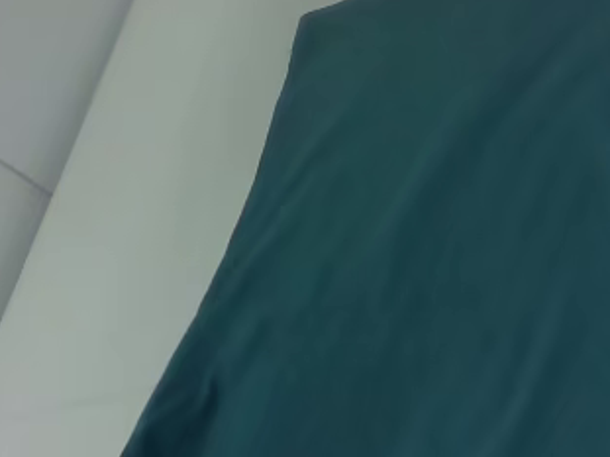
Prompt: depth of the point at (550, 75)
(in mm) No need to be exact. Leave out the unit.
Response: 582

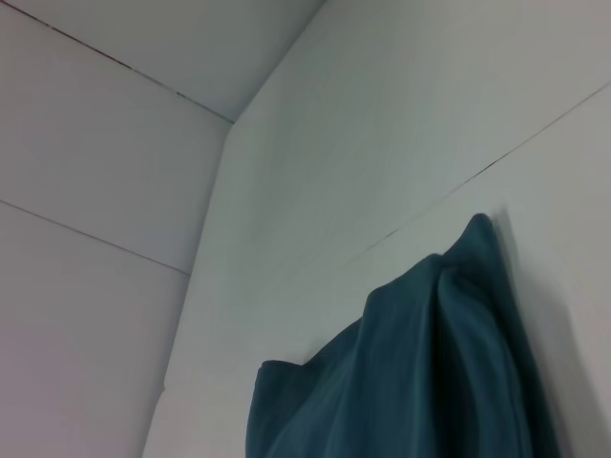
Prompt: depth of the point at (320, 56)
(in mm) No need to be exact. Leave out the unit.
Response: 899

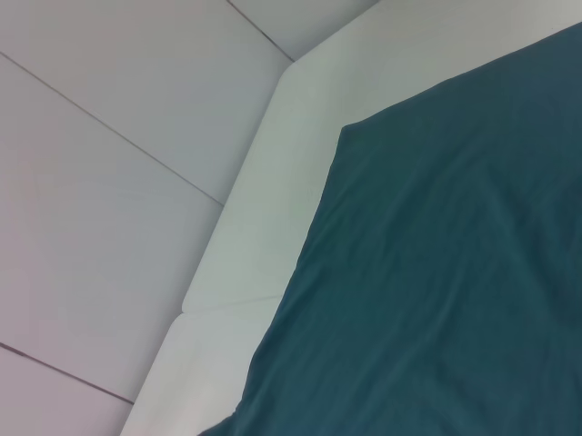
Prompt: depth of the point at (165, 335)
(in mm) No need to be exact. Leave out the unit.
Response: 920

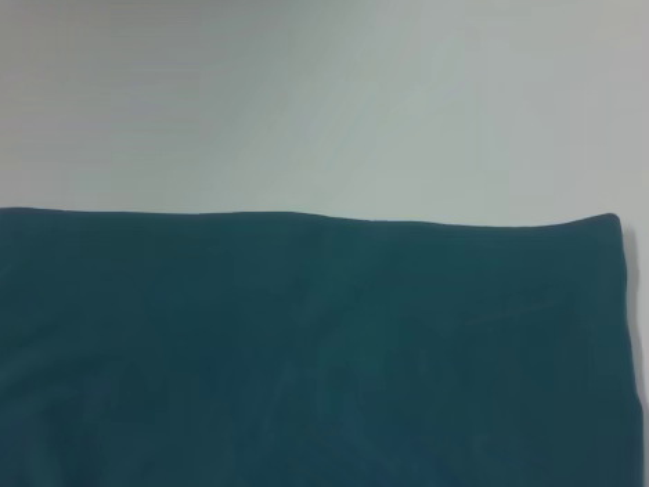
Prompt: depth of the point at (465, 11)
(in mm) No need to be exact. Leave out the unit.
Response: 703

